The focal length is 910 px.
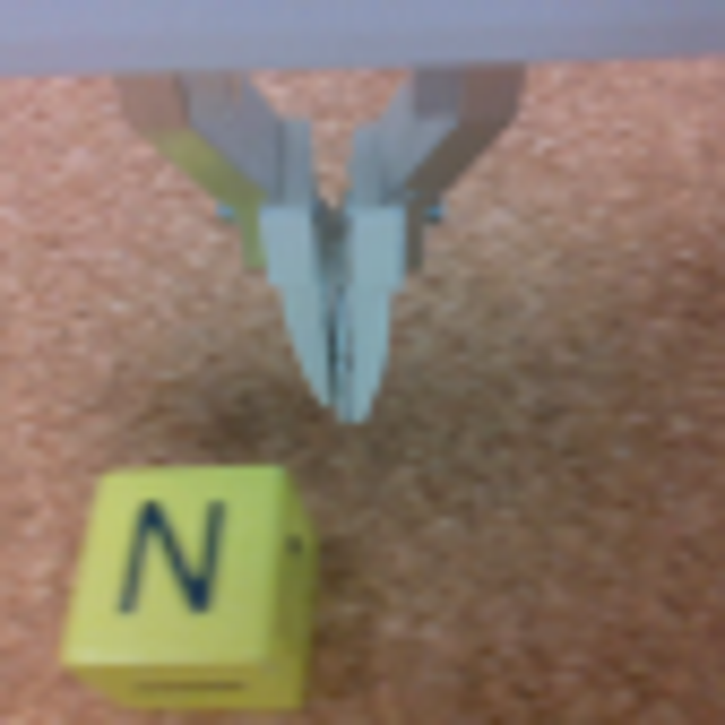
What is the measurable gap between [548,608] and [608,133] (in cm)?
12.8

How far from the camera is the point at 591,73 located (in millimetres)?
250

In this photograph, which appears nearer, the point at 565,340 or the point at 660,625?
the point at 660,625

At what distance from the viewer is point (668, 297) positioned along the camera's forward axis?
0.683ft

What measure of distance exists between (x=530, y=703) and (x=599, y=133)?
0.476 ft

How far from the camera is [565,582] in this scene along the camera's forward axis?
176mm

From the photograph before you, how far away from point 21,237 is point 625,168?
6.19 inches

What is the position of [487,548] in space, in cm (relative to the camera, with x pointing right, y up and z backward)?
(2.3, -3.7, -18.1)

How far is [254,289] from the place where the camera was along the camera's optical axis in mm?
223

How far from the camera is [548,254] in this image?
218 mm

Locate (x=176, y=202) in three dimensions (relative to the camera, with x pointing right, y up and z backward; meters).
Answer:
(-0.051, 0.043, -0.241)

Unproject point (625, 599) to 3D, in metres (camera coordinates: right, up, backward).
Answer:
(0.048, -0.045, -0.173)

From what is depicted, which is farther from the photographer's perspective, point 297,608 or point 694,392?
point 694,392

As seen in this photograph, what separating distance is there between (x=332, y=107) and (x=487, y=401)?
0.104 metres

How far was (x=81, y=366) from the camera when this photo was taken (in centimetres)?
21.6

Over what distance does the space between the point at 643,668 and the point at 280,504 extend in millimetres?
72

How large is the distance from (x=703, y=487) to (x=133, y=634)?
0.368ft

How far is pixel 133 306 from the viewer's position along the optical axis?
224 millimetres

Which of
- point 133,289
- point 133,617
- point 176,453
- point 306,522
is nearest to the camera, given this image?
point 133,617

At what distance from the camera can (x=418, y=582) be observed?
0.589 ft

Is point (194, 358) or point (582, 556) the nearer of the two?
point (582, 556)

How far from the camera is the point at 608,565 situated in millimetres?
177

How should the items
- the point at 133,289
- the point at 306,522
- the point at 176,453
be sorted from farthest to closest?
the point at 133,289, the point at 176,453, the point at 306,522
